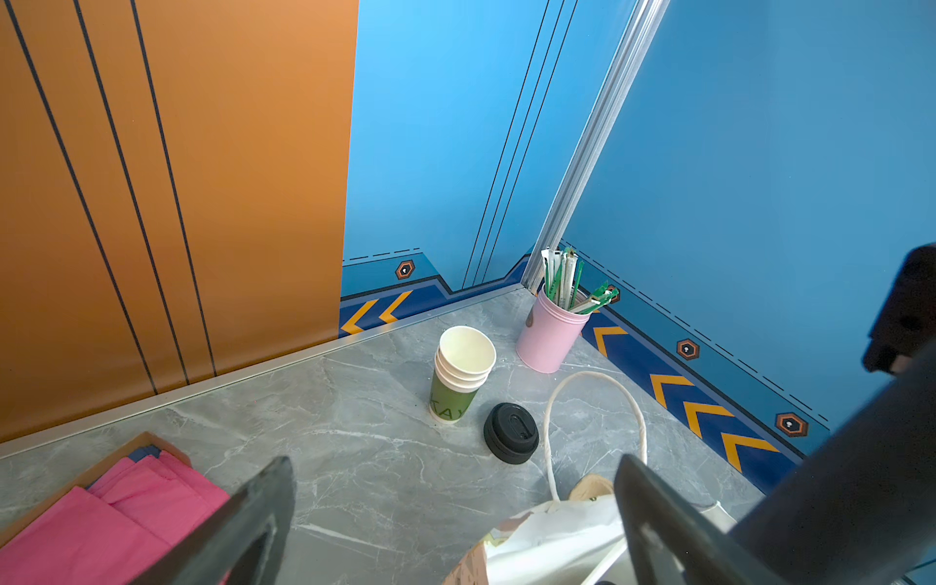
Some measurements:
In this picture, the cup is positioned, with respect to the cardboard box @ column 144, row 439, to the right.
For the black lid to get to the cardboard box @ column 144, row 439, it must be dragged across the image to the left.
